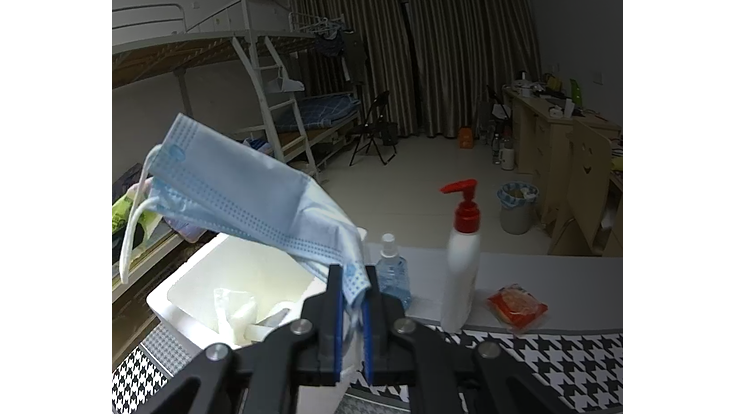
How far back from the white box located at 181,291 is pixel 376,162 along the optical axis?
Approximately 8.7 feet
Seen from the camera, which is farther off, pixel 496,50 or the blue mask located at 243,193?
Pixel 496,50
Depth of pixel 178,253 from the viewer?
Approximately 4.7 feet
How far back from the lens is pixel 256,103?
Approximately 9.4 feet
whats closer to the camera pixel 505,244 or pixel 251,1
Pixel 505,244
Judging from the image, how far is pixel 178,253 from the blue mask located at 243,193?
Approximately 5.8 feet
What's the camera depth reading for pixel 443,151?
Approximately 9.7 feet
